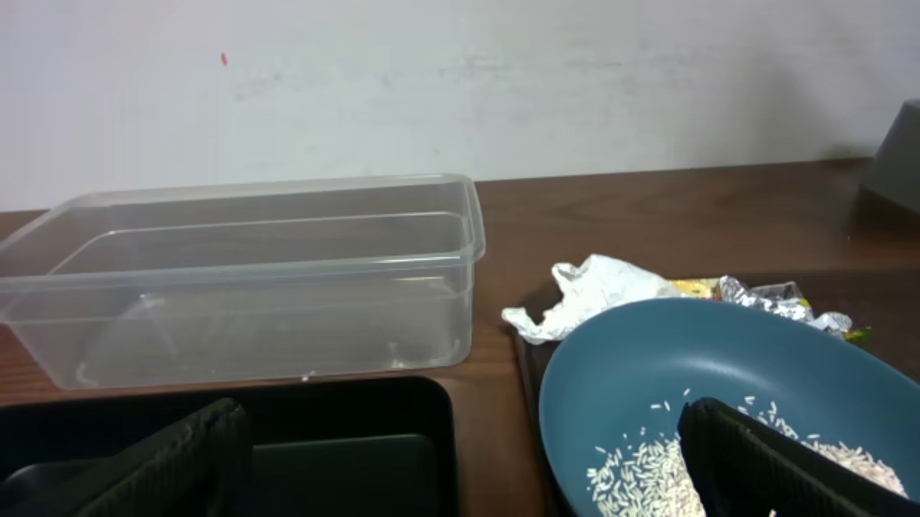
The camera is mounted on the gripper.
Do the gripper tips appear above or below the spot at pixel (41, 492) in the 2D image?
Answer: above
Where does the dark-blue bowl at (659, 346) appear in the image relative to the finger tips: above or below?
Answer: above
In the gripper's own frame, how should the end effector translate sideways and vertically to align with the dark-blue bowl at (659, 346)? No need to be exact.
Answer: right by 130 millimetres, then down by 116 millimetres
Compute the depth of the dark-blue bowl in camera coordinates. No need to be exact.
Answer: 310 millimetres
